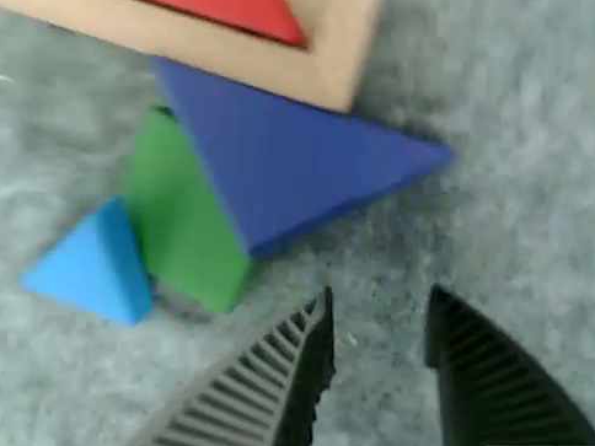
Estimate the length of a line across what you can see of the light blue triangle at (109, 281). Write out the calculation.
Physical size ≈ 2.5 cm
Endpoints: (66, 235), (143, 318)
Apparent size = √((143 - 66)² + (318 - 235)²) = 113 px
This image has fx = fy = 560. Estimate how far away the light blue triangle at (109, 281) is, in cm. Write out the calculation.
Depth = focal length · physical size / apparent size = 560 · 2.5 / 113 = 12.4 cm
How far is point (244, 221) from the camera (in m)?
0.102
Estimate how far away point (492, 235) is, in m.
0.118
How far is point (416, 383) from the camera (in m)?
0.131
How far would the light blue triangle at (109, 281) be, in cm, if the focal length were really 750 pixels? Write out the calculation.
Depth = focal length · physical size / apparent size = 750 · 2.5 / 113 = 16.6 cm
